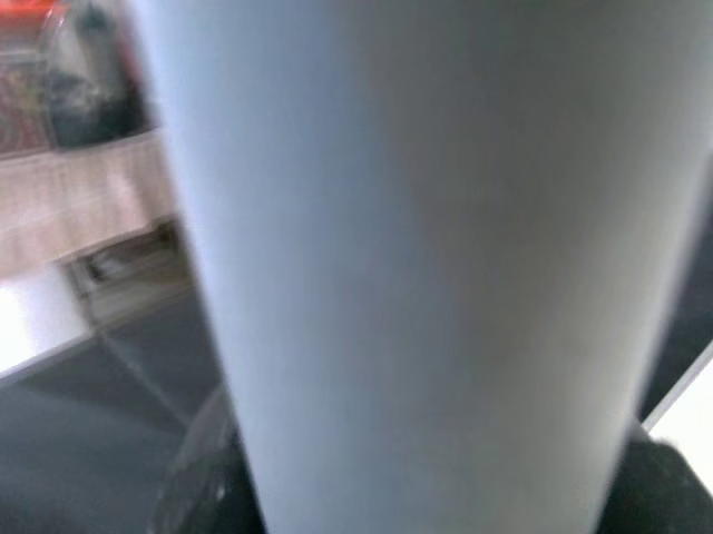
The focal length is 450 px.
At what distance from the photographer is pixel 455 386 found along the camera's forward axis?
5.2cm

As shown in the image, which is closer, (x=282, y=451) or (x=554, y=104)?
(x=554, y=104)

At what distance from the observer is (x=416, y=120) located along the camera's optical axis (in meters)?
0.041

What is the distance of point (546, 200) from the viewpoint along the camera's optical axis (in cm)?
4.4

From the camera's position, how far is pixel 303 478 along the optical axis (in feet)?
0.207

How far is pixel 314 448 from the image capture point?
60mm

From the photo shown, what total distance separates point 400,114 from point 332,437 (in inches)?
1.61

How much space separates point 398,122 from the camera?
0.041 meters

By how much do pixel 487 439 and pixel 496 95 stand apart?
0.040 meters

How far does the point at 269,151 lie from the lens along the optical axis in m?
0.045

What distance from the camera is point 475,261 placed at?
45 millimetres

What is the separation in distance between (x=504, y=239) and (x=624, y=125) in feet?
0.050

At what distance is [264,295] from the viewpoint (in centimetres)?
5.3

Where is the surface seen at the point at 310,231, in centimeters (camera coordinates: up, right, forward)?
(0.3, -0.5, 4.7)

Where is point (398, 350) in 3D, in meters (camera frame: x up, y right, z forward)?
(-0.010, 0.005, 0.050)

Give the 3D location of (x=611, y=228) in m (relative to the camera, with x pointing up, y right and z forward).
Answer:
(0.003, 0.027, 0.046)

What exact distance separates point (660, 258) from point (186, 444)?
68 mm

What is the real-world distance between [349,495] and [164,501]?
2.4 centimetres

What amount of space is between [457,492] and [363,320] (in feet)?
0.096
